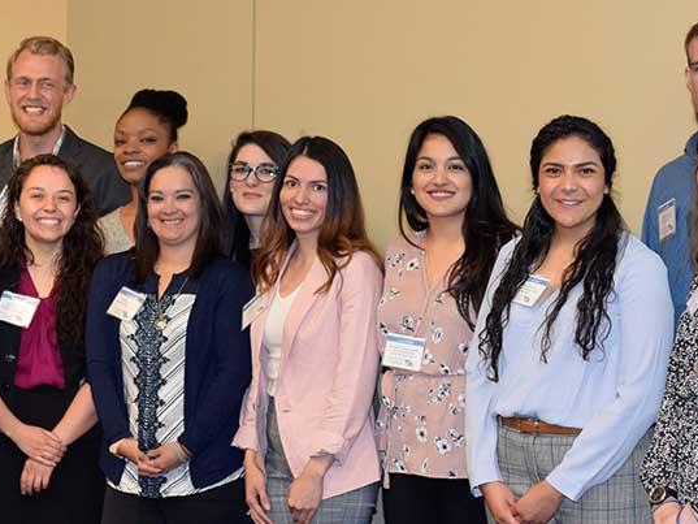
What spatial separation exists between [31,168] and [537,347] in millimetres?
1817

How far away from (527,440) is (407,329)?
52 cm

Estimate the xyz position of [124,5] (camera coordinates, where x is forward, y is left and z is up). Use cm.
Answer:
(629, 111, 127)

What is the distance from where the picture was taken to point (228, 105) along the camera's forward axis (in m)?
5.77

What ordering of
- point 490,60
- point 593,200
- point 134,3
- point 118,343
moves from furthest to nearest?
point 134,3
point 490,60
point 118,343
point 593,200

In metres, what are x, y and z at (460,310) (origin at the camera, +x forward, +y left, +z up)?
(3.43, -0.30, -0.13)

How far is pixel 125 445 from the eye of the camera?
3.67m

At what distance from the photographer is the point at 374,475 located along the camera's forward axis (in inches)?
140

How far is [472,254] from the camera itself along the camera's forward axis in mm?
3512

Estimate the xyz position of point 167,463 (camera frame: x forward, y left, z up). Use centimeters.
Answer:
(362, 52, -57)

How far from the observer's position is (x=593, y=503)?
3.07m

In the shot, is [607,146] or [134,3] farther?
[134,3]

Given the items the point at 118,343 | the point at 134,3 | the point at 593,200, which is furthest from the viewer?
the point at 134,3

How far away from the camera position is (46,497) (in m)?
3.91

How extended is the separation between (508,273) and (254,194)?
3.71ft

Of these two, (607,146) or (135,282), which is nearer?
(607,146)

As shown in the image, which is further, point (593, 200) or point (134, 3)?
point (134, 3)

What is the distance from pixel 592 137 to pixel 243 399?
1.27 metres

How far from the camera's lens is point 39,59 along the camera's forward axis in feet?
15.9

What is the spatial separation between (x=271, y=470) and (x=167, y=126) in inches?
88.3

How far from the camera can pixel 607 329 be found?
3088 millimetres

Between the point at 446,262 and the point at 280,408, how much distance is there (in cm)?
63

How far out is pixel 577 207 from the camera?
10.5 ft
